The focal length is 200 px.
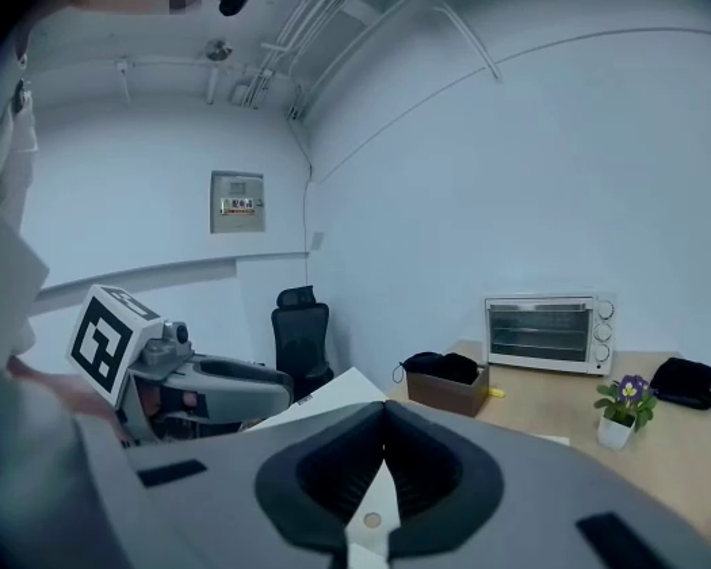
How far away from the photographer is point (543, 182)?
577 millimetres

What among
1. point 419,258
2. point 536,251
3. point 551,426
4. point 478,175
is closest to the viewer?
point 551,426

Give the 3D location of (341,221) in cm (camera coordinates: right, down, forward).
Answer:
(-11.7, -52.0, 167.4)

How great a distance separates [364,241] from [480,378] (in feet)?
4.006

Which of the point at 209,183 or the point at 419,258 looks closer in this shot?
the point at 419,258

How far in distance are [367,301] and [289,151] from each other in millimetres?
1800

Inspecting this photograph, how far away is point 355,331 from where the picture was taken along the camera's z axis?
168.0cm

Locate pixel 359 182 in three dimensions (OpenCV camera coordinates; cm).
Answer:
(1.7, -76.6, 146.5)

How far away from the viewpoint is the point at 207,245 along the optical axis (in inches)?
59.13

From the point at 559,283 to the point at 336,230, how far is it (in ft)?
5.175

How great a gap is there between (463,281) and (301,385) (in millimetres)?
1248

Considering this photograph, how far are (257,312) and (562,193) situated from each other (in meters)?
2.124

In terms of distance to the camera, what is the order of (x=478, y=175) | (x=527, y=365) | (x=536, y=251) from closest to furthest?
(x=527, y=365) < (x=536, y=251) < (x=478, y=175)

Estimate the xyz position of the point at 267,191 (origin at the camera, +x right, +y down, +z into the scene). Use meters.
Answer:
(-0.845, -0.882, 1.837)

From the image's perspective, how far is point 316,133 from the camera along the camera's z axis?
6.288ft

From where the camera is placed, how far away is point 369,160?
4.481 feet

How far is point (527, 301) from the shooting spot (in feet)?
1.586

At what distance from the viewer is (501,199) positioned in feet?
2.395

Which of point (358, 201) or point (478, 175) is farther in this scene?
point (358, 201)

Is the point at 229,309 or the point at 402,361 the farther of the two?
the point at 229,309

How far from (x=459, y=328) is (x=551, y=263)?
21.24 inches

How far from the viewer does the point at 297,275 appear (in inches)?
77.79

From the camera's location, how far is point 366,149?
137.6cm
